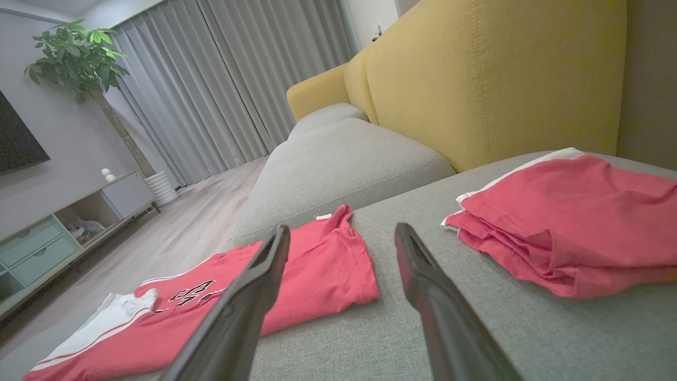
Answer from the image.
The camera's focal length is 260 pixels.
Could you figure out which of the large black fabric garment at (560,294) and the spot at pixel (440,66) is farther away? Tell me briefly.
I can't spot any large black fabric garment.
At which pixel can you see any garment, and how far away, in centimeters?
(317,270), 25.8 centimeters
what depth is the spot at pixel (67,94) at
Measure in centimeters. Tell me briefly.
The spot at pixel (67,94) lies at roughly 244.7 centimeters from the camera.
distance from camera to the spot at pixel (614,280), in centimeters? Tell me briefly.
The range from the camera to the spot at pixel (614,280) is 14.7 centimeters.
